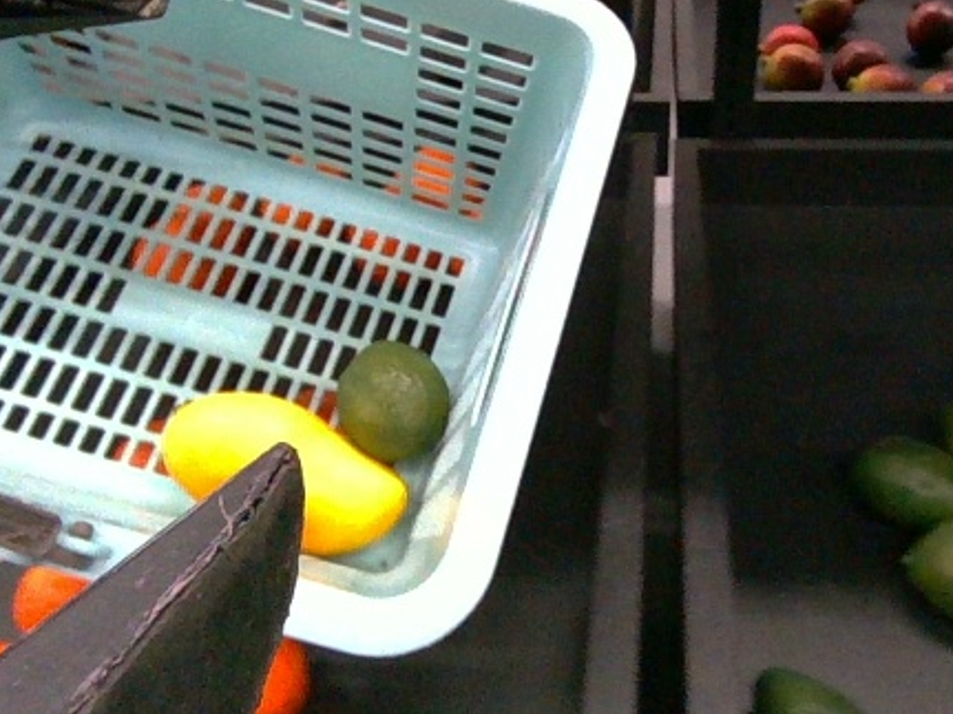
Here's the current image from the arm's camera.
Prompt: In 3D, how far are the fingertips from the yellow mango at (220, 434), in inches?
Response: My estimate: 14.9 in.

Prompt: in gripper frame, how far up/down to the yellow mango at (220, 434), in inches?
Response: Shift 8.1 in down.

